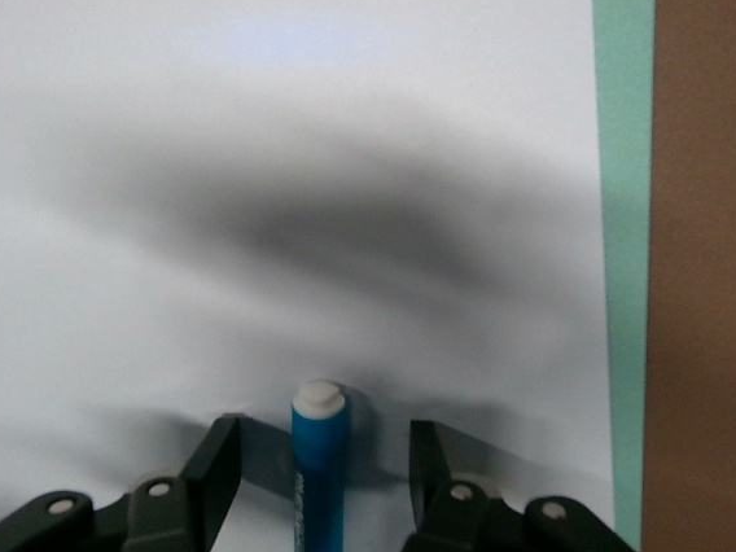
Question: Give me the range from the camera to the bright-blue marker @ (x=318, y=471). [cm]
Answer: It's roughly 14.7 cm from the lens.

Question: camera to the spot at pixel (x=518, y=136) longer than camera to the spot at pixel (x=91, y=439)? Answer yes or no.
Answer: No

Question: From where this photo was taken, how far away is the spot at pixel (x=382, y=141), in cm?
Answer: It's roughly 13.7 cm from the lens.

Question: What depth does the camera see the spot at pixel (x=485, y=58) at, in cm?
Answer: Maybe 13.1 cm.

Question: How far away from the viewer does the spot at pixel (x=613, y=176) sit, in cm?
Answer: Its depth is about 13.7 cm.

Question: Guess how far the spot at pixel (x=191, y=149) is from the lens. [cm]
Answer: Close to 13.9 cm.

Question: Could you work out the distance between the bright-blue marker @ (x=318, y=471) and the spot at pixel (x=485, y=58), in cm?
Answer: Straight line: 12.4 cm.

Question: How long would a straight line from the spot at pixel (x=91, y=439) to the spot at pixel (x=518, y=136) be, in cm?
Answer: Somewhere around 16.2 cm.

